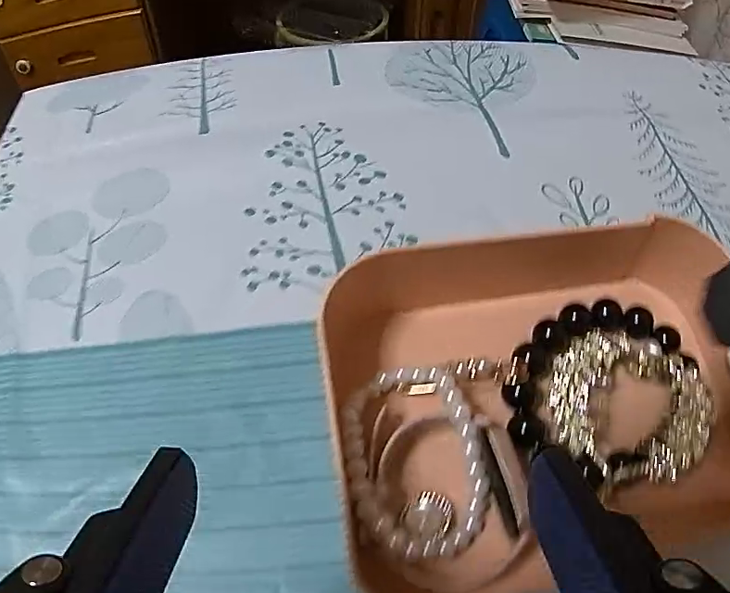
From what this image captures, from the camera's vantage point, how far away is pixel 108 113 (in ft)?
1.075

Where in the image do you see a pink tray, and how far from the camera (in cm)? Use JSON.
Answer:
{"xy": [487, 264], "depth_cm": 22.6}

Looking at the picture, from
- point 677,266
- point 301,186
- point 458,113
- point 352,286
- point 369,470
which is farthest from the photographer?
point 458,113

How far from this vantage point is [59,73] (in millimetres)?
981

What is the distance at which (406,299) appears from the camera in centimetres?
23.9

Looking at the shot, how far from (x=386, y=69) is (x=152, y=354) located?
22.7 cm

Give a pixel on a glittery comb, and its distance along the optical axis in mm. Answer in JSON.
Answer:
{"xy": [635, 406], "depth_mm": 222}

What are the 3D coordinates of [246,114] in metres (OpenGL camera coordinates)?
(-0.069, 0.108, -0.321)

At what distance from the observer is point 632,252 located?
0.235 metres

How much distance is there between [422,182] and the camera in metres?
0.291

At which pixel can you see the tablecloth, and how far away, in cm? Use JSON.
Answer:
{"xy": [220, 203], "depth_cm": 28.5}

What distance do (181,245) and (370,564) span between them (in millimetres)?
177

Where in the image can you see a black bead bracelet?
[589, 323]

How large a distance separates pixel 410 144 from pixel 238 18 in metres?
1.032

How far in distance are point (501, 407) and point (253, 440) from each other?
0.101 m

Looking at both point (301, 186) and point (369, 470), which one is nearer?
point (369, 470)

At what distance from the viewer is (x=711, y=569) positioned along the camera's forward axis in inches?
7.26

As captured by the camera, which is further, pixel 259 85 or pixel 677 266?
pixel 259 85

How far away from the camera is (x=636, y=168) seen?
0.992 feet

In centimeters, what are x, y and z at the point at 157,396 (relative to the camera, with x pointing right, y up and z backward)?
(-8.8, -4.2, -22.9)

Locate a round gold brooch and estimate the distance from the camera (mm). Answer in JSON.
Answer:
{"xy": [426, 508], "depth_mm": 202}

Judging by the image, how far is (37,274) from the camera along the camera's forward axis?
26.2 centimetres
